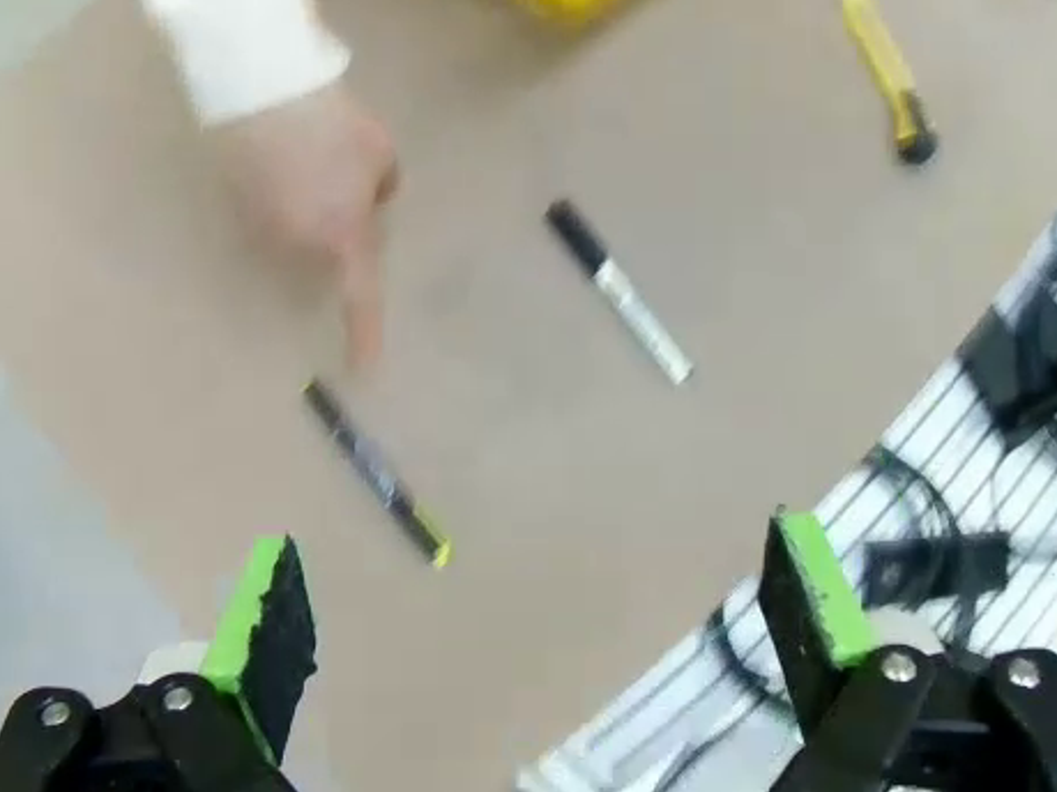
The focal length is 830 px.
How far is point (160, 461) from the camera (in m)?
0.470
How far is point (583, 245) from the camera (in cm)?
50.9
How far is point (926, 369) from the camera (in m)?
0.513
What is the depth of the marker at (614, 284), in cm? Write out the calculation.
Actual size ≈ 13.5 cm
Opposite edges: (553, 203), (685, 378)
Apparent size = √((685 - 553)² + (378 - 203)²) = 219 px
Depth = focal length · actual size / apparent size = 830 · 13.5 / 219 = 51.2 cm
